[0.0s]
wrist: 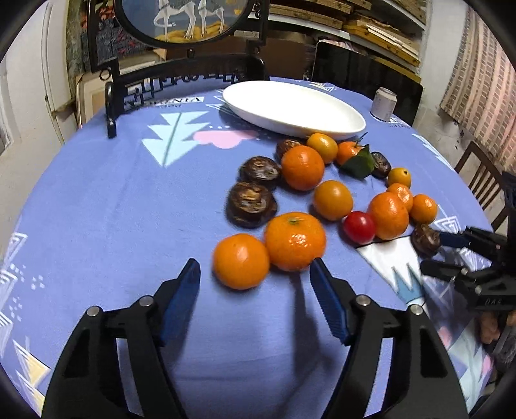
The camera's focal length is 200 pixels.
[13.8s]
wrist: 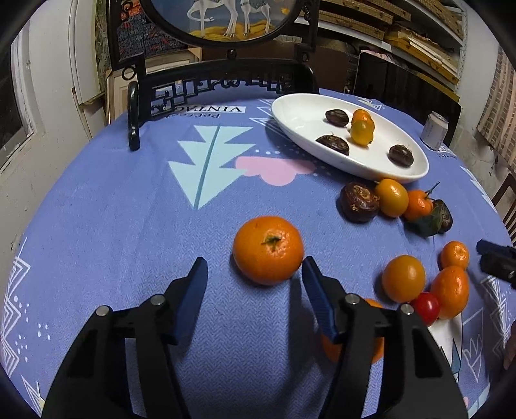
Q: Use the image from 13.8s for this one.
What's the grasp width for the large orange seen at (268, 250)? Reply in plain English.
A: I'd estimate 1.7 inches.
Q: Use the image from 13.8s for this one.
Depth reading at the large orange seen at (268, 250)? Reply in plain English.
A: The camera is 4.2 inches from the large orange seen at (268, 250).
